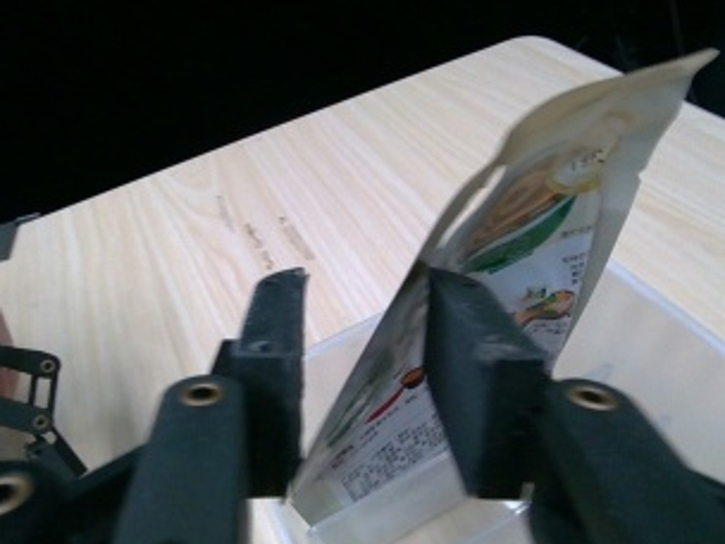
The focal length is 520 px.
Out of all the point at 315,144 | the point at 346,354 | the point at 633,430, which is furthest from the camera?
the point at 315,144

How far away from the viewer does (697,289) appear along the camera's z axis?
0.297 meters

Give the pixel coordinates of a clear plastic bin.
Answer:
(668, 344)

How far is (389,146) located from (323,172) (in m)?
0.058

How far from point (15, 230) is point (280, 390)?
409mm

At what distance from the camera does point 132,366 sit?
0.287 m

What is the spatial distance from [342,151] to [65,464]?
11.71 inches

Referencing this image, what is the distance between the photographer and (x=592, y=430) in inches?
2.54

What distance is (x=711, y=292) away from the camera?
0.967 ft

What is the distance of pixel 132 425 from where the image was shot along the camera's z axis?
26.1 centimetres

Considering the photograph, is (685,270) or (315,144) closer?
(685,270)

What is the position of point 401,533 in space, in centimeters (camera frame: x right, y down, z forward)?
(1.6, 10.7, 21.3)

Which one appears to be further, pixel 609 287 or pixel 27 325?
pixel 27 325

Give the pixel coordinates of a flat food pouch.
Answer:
(525, 211)

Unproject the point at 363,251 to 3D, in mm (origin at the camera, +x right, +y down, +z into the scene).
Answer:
(0, -13, 335)

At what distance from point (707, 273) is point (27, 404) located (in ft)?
1.126

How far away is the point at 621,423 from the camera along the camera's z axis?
0.066 m

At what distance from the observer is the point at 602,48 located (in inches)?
49.43

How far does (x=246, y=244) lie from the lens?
1.146ft
